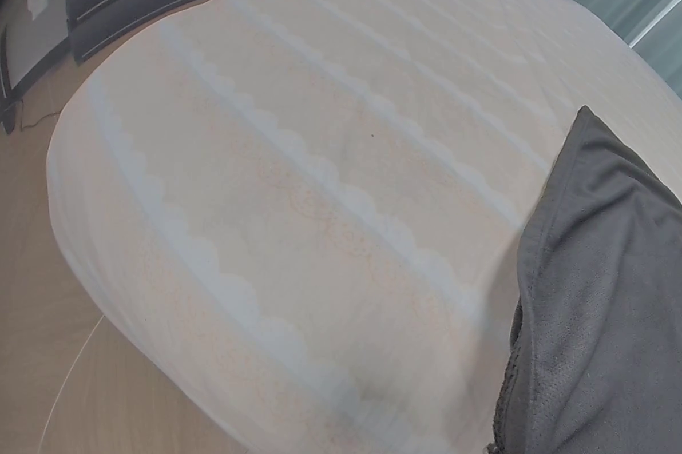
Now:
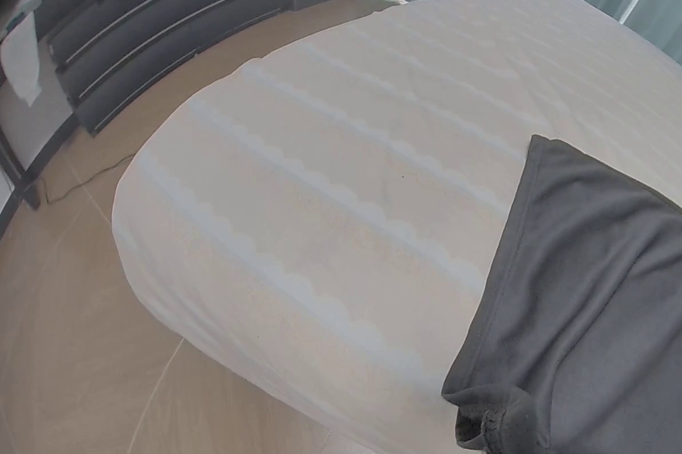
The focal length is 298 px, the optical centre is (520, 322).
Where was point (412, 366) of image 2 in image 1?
[341, 393]
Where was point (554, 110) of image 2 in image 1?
[560, 105]
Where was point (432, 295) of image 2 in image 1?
[382, 294]
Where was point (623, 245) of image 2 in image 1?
[625, 264]
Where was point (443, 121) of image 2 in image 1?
[436, 86]
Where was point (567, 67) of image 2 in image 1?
[577, 70]
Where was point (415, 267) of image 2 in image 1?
[365, 252]
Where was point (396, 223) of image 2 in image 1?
[351, 190]
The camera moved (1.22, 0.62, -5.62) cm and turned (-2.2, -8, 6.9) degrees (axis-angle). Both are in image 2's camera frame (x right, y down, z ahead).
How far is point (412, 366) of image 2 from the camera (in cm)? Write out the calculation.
In image 1: (341, 393)
Lens distortion: too large to triangulate
Depth by eye ≈ 18.4 cm
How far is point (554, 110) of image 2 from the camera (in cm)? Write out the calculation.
In image 1: (560, 105)
Lens distortion: too large to triangulate
Depth by eye ≈ 34.0 cm
